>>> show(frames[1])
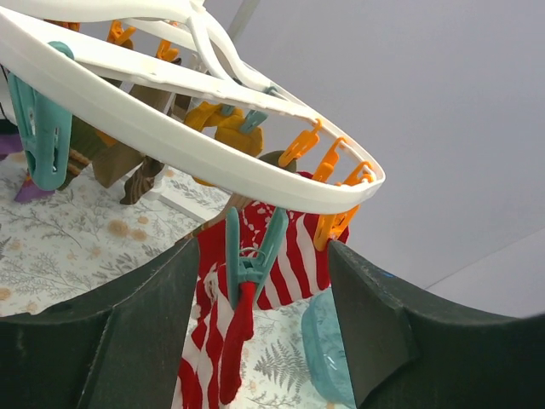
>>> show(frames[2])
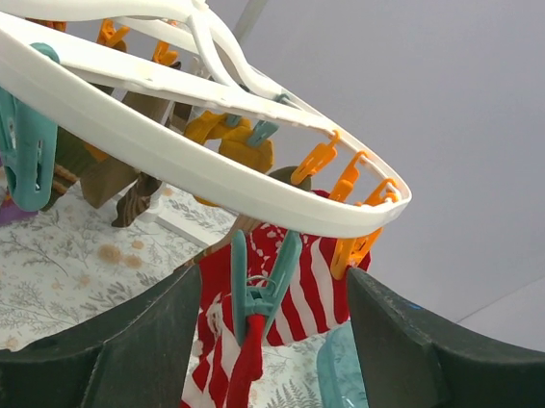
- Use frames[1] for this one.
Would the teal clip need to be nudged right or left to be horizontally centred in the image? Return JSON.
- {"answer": "right"}
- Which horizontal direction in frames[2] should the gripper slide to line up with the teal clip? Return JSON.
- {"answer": "left"}
